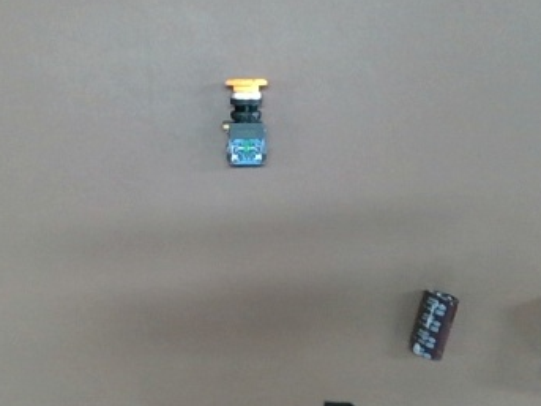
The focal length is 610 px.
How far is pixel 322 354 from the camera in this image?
625 millimetres

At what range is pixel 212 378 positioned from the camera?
2.033 feet

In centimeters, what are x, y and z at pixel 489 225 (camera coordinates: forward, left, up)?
(61.8, -20.8, -2.1)

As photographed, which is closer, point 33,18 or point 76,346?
point 33,18

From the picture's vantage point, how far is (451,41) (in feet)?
1.937

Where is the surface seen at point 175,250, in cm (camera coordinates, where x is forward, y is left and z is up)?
(59.8, 9.4, -4.7)

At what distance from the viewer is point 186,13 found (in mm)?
567

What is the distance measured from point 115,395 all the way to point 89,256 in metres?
0.148

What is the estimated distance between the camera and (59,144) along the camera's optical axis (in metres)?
0.575

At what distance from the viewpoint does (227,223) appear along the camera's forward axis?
23.58 inches

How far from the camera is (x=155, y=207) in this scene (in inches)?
23.27

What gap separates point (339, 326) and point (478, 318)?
5.34 inches

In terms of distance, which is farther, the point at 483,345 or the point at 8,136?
the point at 483,345

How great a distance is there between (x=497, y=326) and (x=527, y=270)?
0.061 metres

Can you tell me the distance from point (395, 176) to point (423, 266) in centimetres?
9.3

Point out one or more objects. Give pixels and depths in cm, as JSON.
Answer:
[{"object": "button", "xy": [245, 122], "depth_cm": 56.0}]

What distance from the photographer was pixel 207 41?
573 mm
